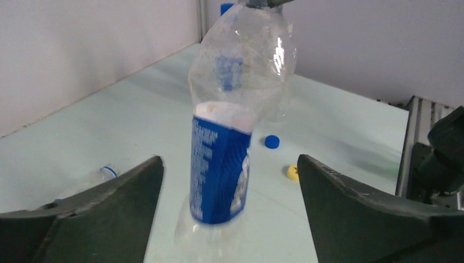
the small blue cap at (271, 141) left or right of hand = right
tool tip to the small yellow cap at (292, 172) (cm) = 30.4
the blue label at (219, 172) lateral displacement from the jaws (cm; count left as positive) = 0.6
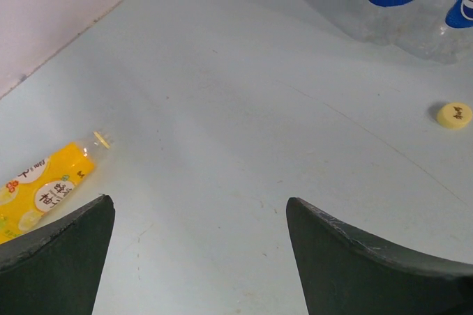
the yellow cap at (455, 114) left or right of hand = right
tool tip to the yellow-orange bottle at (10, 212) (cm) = 33.0
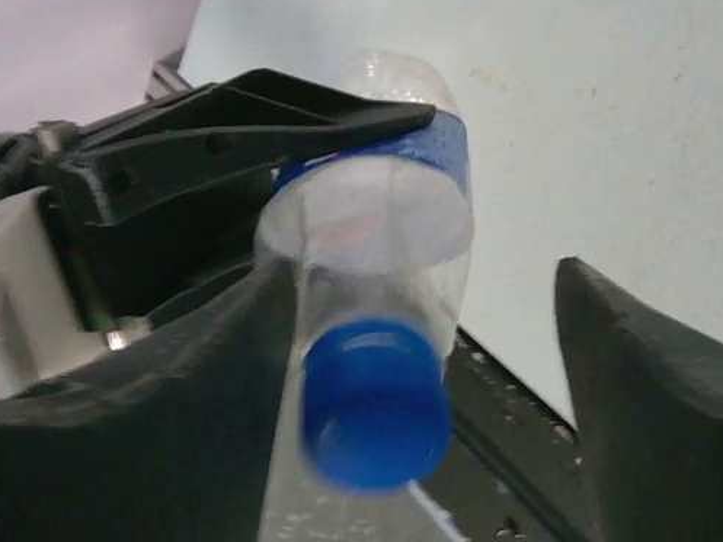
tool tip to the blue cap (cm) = 4.1
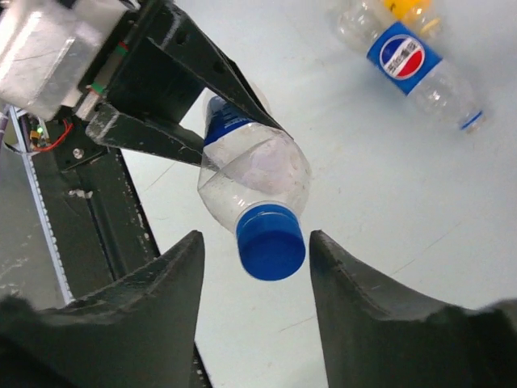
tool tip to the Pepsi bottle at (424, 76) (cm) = 37.9
